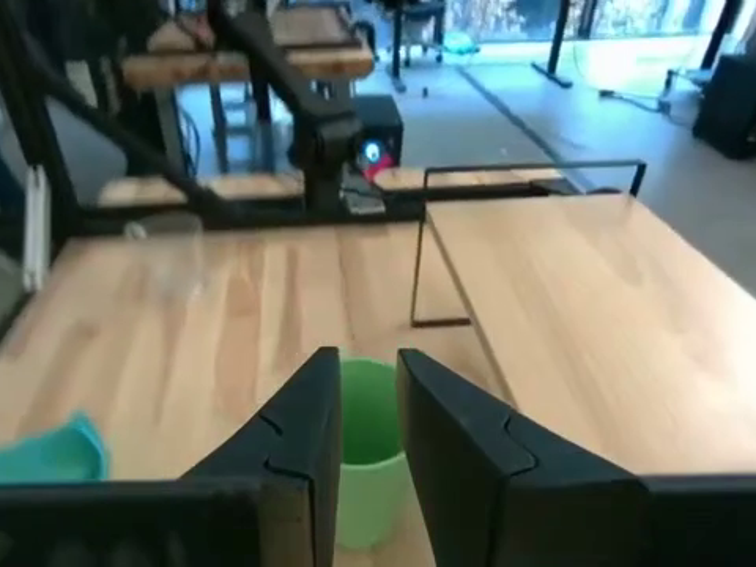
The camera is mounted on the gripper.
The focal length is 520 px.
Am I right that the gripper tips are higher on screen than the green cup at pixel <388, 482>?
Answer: Yes.
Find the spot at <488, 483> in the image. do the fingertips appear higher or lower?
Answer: Higher.
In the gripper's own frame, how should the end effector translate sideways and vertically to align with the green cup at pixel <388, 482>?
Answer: 0.9 inches to the right / 6.2 inches down.
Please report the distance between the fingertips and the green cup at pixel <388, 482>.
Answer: ~8.4 inches.
